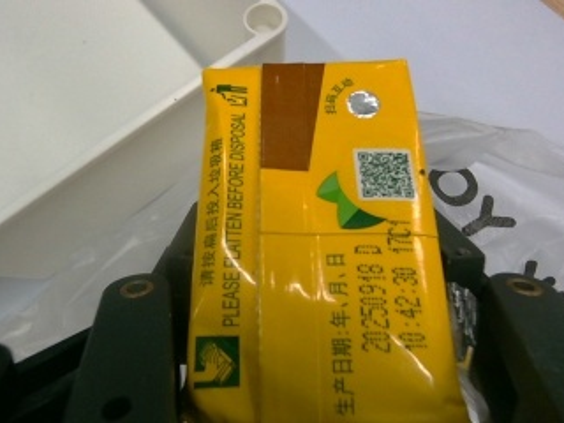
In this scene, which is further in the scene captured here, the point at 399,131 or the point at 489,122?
the point at 489,122

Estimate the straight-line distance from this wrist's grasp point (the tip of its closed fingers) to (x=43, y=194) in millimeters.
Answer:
103

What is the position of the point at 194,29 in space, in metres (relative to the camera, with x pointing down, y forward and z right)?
(-0.117, 0.245, -0.056)

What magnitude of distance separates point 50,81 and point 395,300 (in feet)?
0.864

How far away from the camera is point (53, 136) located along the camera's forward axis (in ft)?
0.764

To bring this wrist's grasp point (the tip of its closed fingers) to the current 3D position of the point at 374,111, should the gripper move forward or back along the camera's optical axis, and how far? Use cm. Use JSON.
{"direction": "back", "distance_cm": 3.0}

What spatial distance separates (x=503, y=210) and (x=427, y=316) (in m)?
0.175

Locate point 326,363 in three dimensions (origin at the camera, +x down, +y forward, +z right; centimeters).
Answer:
(2.6, 6.5, 0.8)

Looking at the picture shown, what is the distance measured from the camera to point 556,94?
24.1 cm

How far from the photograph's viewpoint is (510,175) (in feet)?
0.710

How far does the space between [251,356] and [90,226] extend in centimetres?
14.7

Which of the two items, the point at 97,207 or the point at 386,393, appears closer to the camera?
the point at 386,393

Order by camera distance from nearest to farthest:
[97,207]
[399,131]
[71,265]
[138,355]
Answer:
[138,355] < [399,131] < [97,207] < [71,265]

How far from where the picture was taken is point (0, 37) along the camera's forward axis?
0.840 ft

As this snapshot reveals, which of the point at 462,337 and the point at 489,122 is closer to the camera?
the point at 462,337

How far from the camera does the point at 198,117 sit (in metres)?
0.174

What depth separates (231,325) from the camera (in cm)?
6.9

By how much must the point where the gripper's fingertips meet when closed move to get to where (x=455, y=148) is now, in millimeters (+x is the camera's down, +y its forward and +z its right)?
(-32, 41, 60)

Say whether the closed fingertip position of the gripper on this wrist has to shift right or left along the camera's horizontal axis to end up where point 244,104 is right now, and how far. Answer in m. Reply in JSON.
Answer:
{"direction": "left", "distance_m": 0.019}

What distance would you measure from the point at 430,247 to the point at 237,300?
0.123ft

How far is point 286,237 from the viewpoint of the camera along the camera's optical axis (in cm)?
7.3

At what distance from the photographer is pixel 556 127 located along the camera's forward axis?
0.766ft

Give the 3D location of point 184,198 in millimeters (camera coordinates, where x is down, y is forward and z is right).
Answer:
(-7, 212, -54)

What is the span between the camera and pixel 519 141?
16.0 centimetres

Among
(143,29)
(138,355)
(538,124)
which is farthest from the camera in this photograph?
(143,29)

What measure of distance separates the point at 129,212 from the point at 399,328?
16.9 centimetres

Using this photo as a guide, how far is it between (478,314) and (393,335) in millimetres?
21
